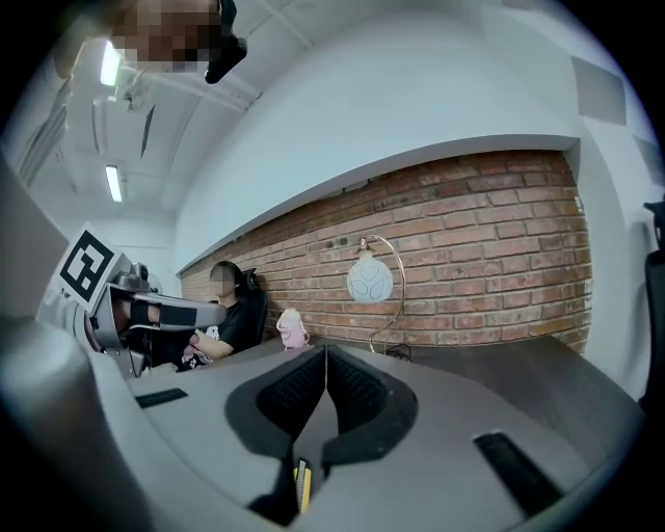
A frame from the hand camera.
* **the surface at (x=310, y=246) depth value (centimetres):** 77.4
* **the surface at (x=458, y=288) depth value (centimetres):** 44.6
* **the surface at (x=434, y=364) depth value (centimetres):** 37.6
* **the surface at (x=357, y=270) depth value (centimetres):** 41.2
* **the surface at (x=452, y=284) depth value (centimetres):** 45.8
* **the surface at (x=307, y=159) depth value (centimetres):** 61.1
